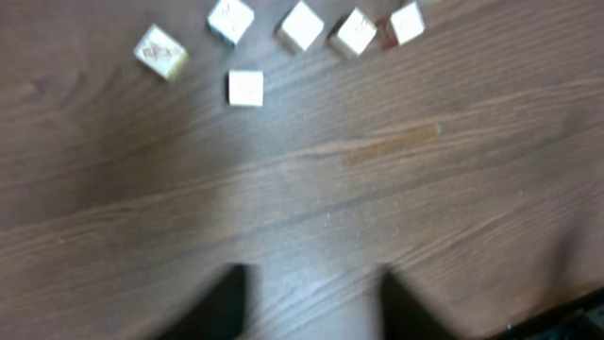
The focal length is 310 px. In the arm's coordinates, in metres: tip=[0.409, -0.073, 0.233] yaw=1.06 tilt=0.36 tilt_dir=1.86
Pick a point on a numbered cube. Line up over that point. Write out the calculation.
Numbered cube: at (353, 36)
Spot straight below the gripper: (243, 158)
Offset right in the picture ≈ 0.104 m
Offset up in the picture ≈ 0.120 m
Picture right, in the arm's axes = (cos(yaw), sin(yaw)) = (cos(1.06), sin(1.06)) = (0.489, 0.872)
Picture up, in the arm's axes = (-sin(yaw), cos(yaw)) = (-0.872, 0.489)
Move = offset right · picture right + offset up · picture up = 0.104 · (0.489, 0.872) + 0.120 · (-0.872, 0.489) = (-0.054, 0.149) m
New position = tip + move = (0.409, -0.073) + (-0.054, 0.149) = (0.355, 0.076) m
Length of the move = √((-0.054)² + 0.149²) = 0.158 m
Lined up already (within 0.02 m)? 0.158 ≥ 0.02, so no
